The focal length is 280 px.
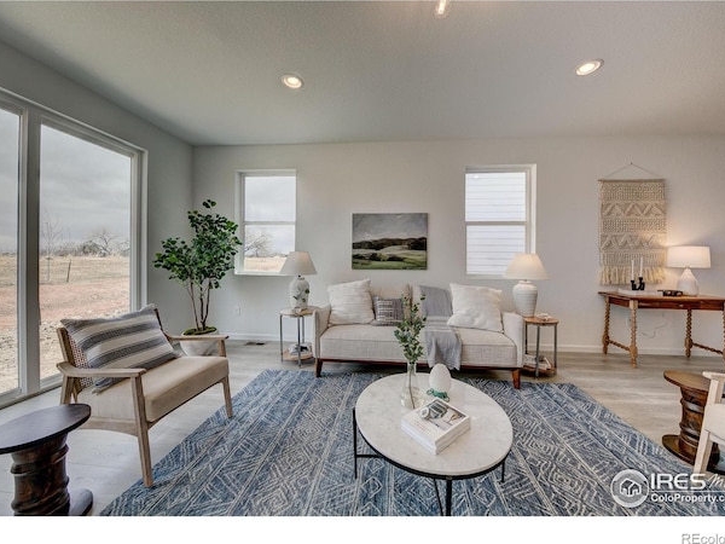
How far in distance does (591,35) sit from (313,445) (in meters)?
3.22

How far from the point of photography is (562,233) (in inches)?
131

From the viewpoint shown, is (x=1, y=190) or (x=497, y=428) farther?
(x=1, y=190)

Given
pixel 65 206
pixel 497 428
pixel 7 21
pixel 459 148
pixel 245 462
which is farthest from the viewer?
pixel 459 148

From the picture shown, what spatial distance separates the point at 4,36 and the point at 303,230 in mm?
2666

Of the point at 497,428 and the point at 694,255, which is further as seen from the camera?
the point at 694,255

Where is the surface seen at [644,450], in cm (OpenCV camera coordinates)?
(166, 105, 158)

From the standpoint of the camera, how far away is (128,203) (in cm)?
316

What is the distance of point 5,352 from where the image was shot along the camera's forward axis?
2198mm

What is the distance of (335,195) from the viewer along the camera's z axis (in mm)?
3694

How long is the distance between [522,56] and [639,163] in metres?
2.45

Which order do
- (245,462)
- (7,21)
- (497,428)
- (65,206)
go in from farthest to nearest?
1. (65,206)
2. (7,21)
3. (245,462)
4. (497,428)

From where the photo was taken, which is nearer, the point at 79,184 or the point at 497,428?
the point at 497,428

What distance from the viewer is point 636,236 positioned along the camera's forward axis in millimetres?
3190

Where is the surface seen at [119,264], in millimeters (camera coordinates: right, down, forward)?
(-2579, -82, 3068)

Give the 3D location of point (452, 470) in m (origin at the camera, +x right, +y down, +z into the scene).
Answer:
(0.32, 0.71, 0.98)

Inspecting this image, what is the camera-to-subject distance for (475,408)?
1.39 m

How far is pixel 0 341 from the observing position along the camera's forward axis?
218 centimetres

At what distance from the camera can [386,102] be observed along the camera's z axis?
105 inches

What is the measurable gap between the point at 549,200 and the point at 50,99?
496 cm

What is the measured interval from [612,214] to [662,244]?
669mm

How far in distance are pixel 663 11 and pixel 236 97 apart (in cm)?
321

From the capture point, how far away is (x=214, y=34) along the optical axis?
1.95m
